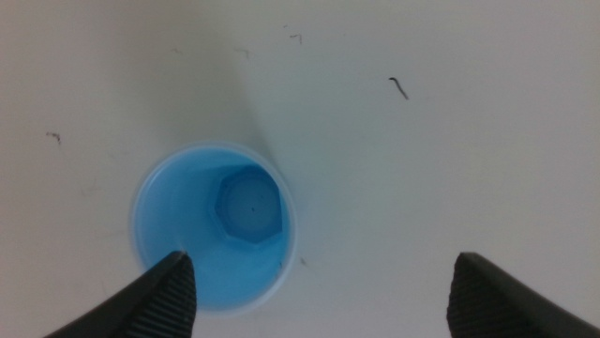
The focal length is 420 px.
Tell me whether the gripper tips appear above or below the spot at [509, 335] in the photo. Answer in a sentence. In the photo, the gripper tips are above the spot at [509, 335].
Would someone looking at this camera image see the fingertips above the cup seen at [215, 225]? No.
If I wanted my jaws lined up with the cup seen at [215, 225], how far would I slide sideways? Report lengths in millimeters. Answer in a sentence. It comes to 55 millimetres to the left.
